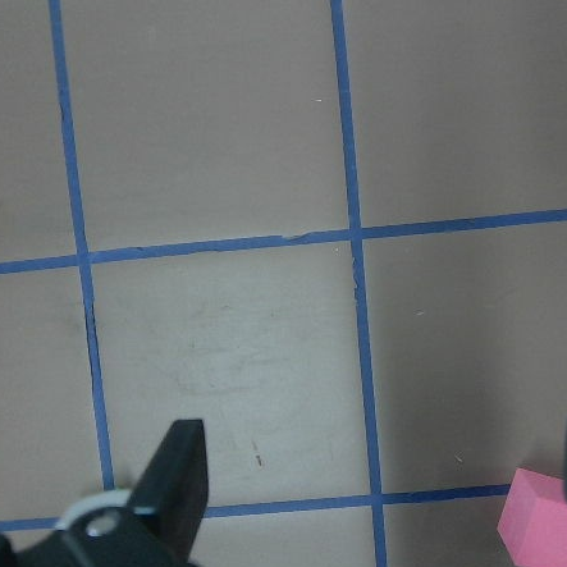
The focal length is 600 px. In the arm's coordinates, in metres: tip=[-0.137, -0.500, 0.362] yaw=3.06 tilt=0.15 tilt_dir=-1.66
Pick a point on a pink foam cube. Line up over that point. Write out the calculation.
Pink foam cube: at (547, 539)
Spot straight below the gripper: (365, 305)
Gap right in the picture ≈ 0.140 m
Gap up in the picture ≈ -0.183 m
Picture right, in the arm's axes = (cos(yaw), sin(yaw)) = (cos(3.06), sin(3.06)) = (-0.997, 0.082)
Picture up, in the arm's axes = (-sin(yaw), cos(yaw)) = (-0.082, -0.997)
Move = gap right * picture right + gap up * picture up = 0.140 * (-0.997, 0.082) + (-0.183) * (-0.082, -0.997) = (-0.125, 0.194) m
New position = tip + move = (-0.137, -0.500) + (-0.125, 0.194) = (-0.262, -0.306) m
Length of the move = sqrt((-0.125)^2 + 0.194^2) = 0.231 m
Lined up before moving (within 0.02 m)? 0.231 >= 0.02, so no
